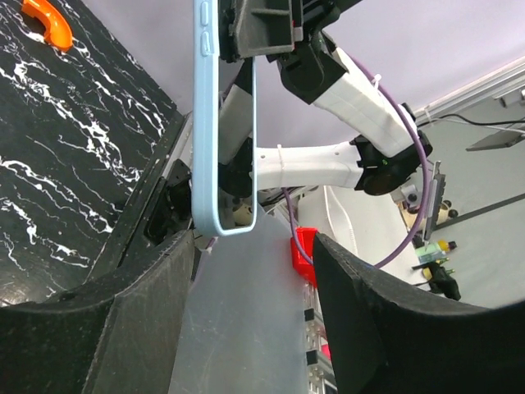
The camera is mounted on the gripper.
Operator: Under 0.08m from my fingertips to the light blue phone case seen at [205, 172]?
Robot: Yes.
